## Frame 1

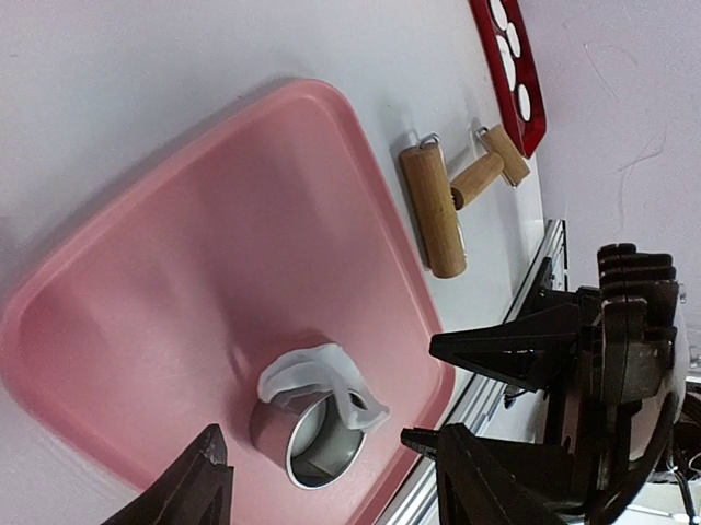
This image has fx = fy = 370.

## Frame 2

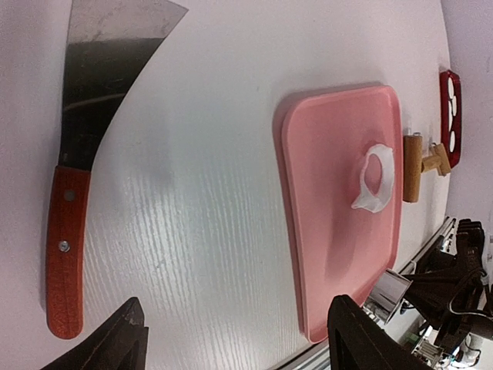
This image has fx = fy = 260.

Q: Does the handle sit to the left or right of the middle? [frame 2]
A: left
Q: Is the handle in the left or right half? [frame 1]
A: right
